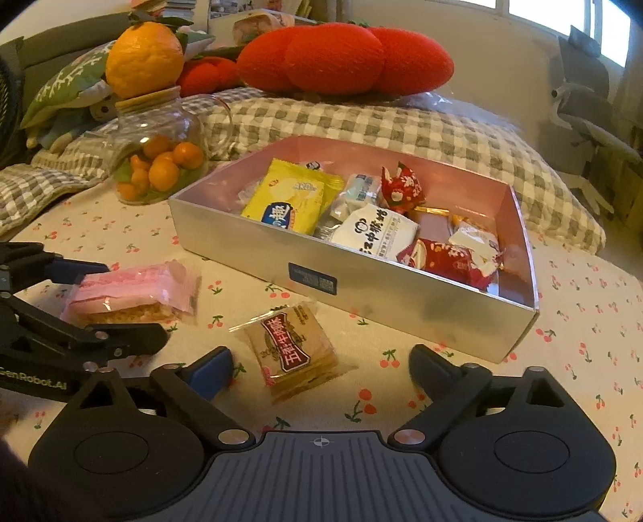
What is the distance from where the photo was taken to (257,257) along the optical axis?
0.625 ft

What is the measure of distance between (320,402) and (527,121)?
7.428ft

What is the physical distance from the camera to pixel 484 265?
149 mm

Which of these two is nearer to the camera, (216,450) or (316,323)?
(216,450)

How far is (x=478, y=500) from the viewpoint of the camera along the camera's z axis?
0.04 m

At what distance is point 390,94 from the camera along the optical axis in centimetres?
38.2

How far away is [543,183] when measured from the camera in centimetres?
27.6

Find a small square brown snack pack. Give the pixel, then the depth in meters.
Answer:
(295,349), 0.136 meters

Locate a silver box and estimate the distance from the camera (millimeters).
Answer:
[362,283], 162 millimeters

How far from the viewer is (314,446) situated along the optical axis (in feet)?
0.18

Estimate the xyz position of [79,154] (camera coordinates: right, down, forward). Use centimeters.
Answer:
(-41.8, -21.1, 35.6)

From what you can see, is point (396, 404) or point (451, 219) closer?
point (396, 404)

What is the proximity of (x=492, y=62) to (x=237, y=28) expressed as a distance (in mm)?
1682

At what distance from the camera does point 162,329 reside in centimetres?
15.3

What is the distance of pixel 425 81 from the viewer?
0.35 metres

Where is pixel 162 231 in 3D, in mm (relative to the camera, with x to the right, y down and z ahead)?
(-151, -43, 254)

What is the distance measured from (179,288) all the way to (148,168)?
0.21 m

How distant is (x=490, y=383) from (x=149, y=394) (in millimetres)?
102

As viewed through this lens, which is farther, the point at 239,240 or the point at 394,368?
the point at 239,240
